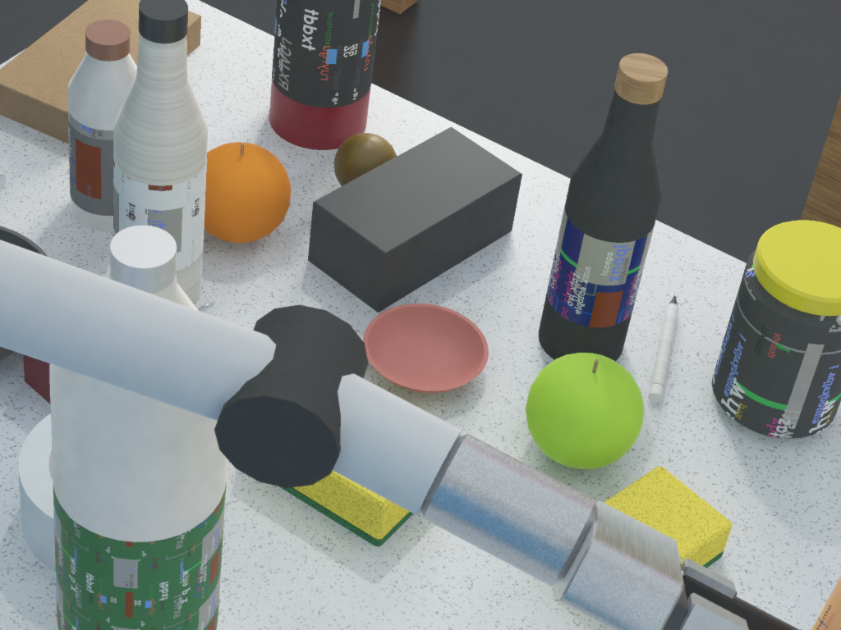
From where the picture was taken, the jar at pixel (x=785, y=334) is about 1.20 m away.
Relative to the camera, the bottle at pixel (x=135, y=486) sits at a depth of 0.91 m.
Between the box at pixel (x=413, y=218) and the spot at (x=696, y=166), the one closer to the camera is the box at pixel (x=413, y=218).
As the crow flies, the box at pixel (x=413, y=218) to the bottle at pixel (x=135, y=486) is 0.44 m.
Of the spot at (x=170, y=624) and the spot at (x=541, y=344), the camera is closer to the spot at (x=170, y=624).
